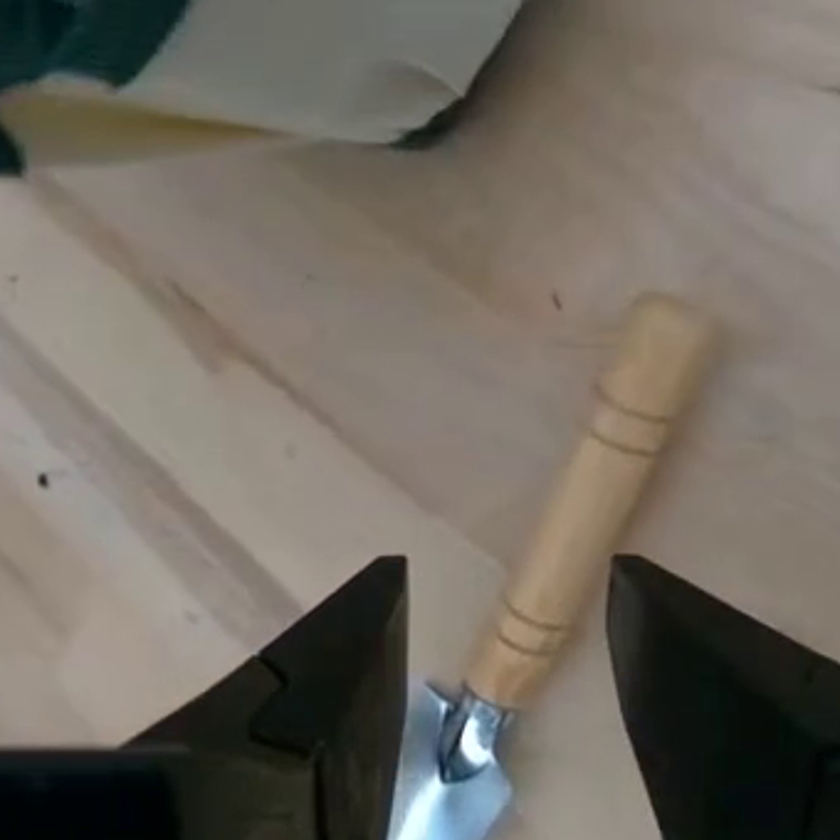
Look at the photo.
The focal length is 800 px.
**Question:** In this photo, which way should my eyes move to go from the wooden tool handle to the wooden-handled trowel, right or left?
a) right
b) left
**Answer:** b) left

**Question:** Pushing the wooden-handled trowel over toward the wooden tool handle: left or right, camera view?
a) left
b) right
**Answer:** b) right

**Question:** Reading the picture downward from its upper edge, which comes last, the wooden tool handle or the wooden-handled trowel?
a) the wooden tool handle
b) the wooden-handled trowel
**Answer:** b) the wooden-handled trowel

